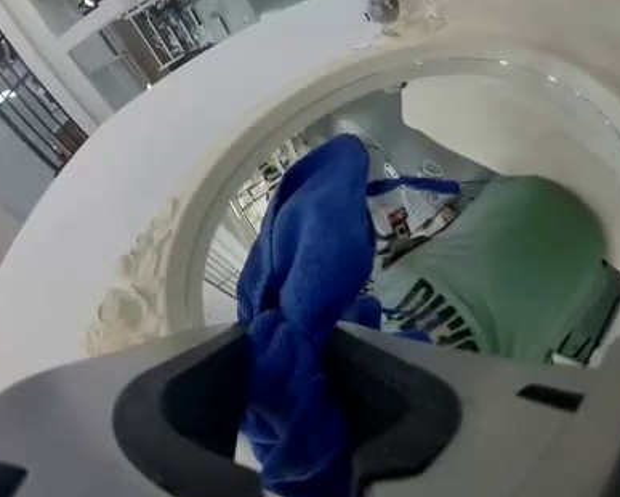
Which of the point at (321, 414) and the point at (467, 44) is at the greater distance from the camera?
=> the point at (467, 44)
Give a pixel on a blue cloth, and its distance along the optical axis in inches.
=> (297, 273), 4 in
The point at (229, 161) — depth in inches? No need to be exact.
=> around 12 in
